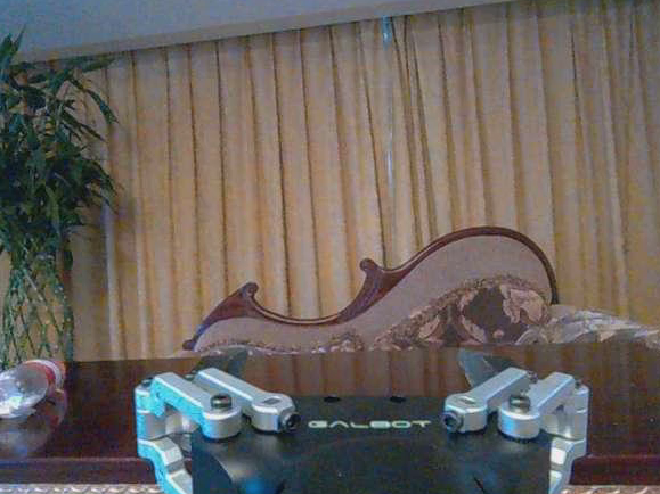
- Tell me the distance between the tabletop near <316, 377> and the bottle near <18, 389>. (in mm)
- around 403mm
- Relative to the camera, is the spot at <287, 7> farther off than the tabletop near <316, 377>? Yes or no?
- yes
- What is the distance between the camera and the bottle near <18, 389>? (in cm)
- around 58.7cm
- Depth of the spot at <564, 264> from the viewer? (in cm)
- around 242.8cm
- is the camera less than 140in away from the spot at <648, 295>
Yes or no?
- yes
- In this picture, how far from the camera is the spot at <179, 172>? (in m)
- around 2.674m
